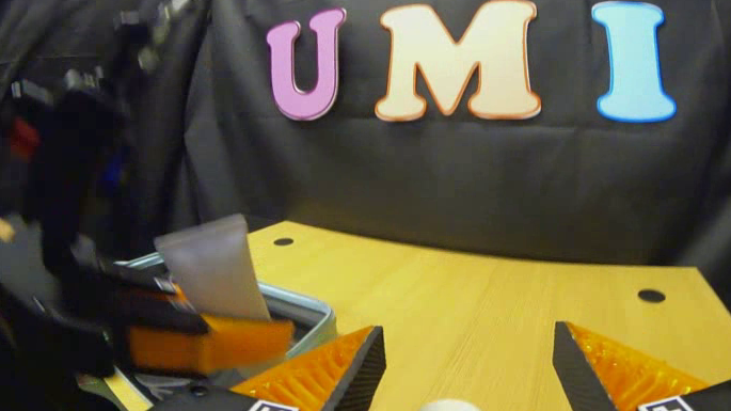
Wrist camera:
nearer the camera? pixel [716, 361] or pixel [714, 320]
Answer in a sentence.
That would be pixel [716, 361].
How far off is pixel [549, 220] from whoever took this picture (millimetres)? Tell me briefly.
Somewhere near 649 mm.
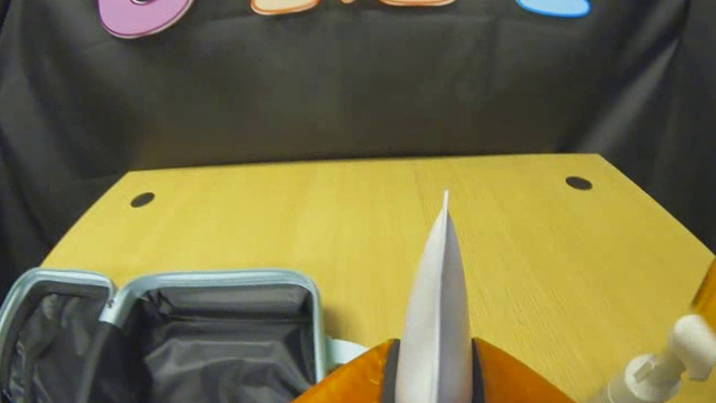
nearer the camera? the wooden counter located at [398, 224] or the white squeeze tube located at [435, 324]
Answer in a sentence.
That would be the white squeeze tube.
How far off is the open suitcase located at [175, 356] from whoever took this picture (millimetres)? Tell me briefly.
Somewhere near 299 mm.
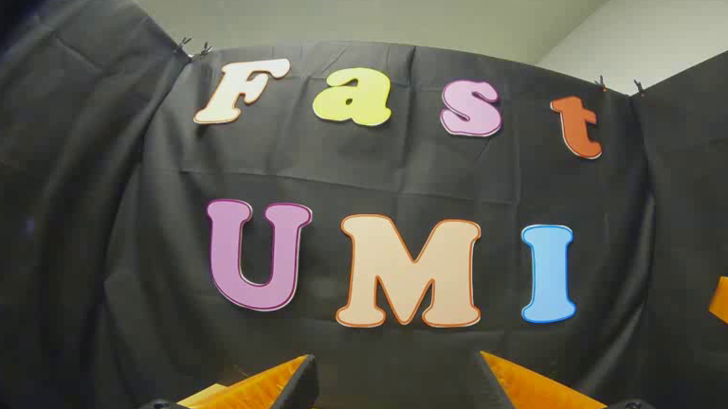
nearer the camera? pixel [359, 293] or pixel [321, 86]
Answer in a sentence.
That would be pixel [359, 293].
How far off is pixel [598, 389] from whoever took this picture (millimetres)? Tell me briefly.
Somewhere near 521 mm.
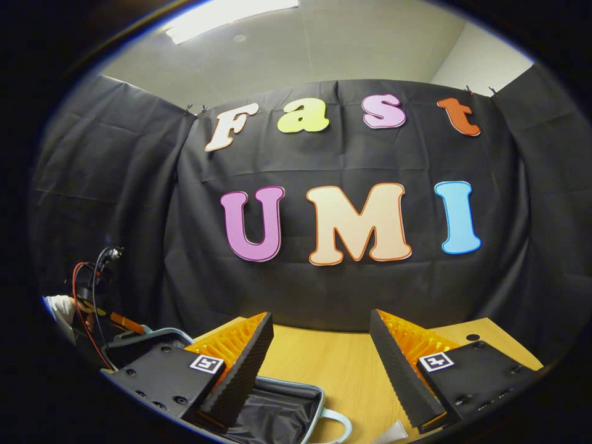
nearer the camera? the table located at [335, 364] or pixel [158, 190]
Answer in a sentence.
That would be the table located at [335, 364].
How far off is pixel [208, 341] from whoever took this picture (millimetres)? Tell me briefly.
Somewhere near 94 mm.
